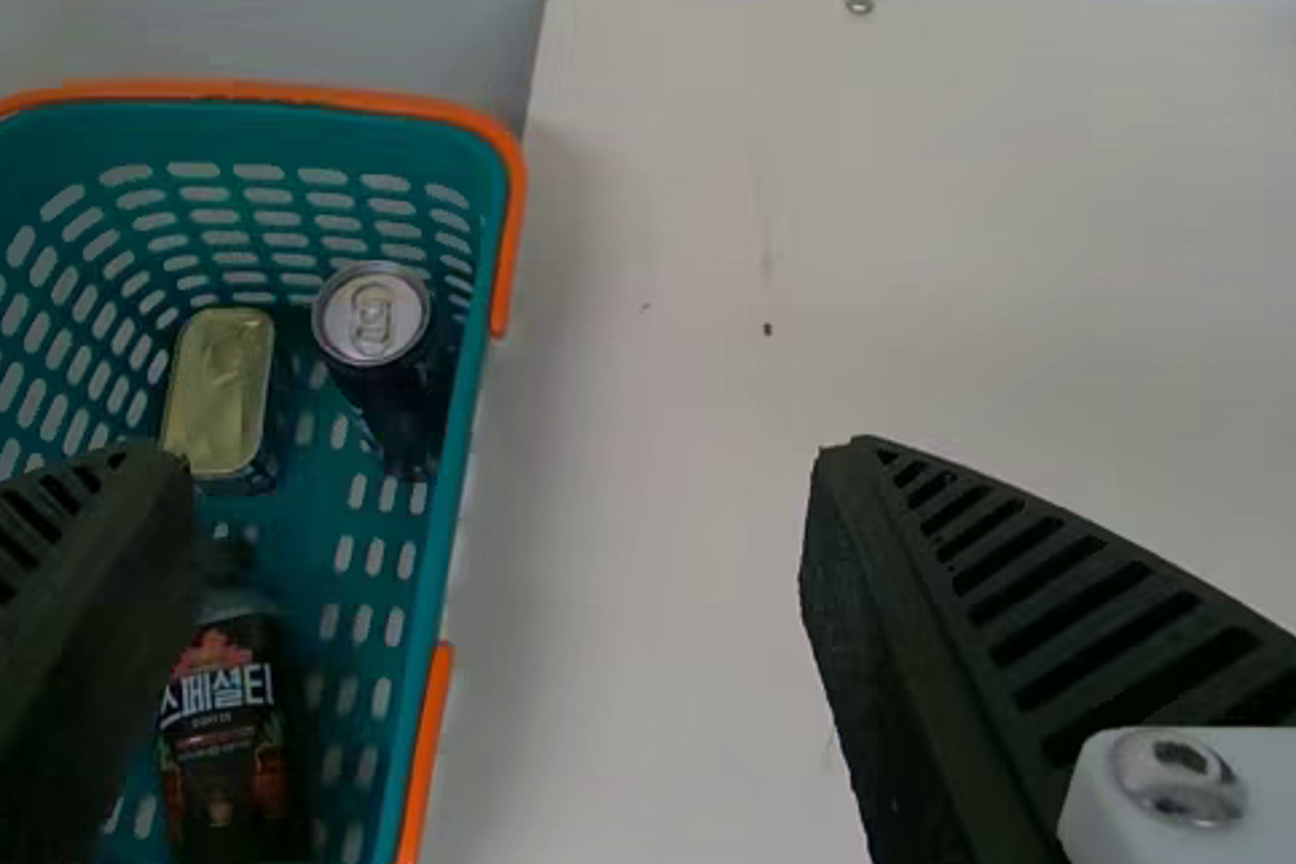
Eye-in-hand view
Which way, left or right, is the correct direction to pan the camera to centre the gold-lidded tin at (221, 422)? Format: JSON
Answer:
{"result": "left"}
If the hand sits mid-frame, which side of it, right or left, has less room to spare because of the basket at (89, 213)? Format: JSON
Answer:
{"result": "left"}
